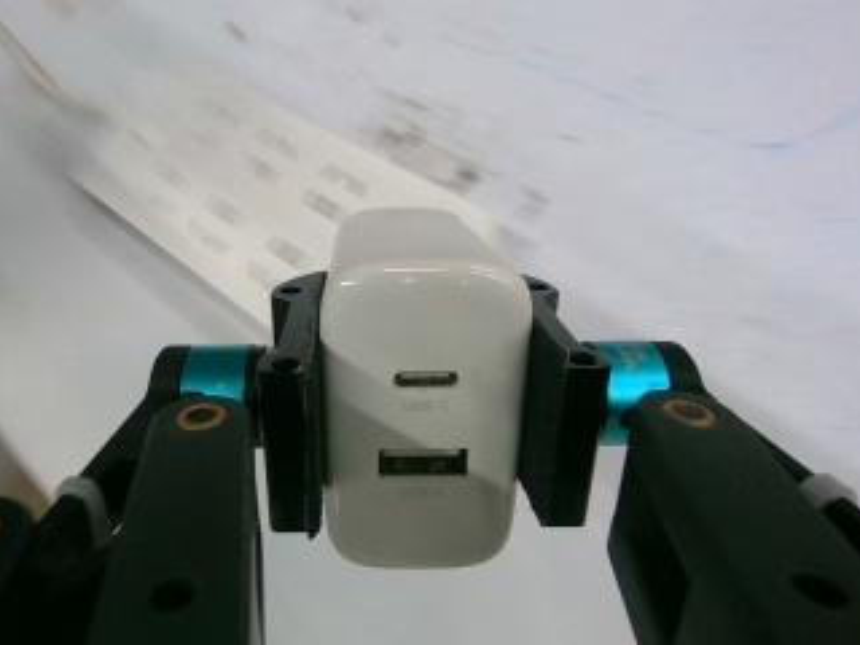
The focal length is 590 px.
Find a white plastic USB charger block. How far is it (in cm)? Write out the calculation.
Pixel: (425, 307)
Opposite edges: (326, 388), (522, 388)
Size in pixels = 522 - 326 = 196 px
True size ≈ 3.1 cm
Depth = focal length × true size / size in pixels = 590 × 3.1 / 196 = 9.3 cm
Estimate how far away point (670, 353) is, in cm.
8.9
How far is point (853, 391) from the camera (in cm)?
19.0
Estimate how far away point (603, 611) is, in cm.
19.3
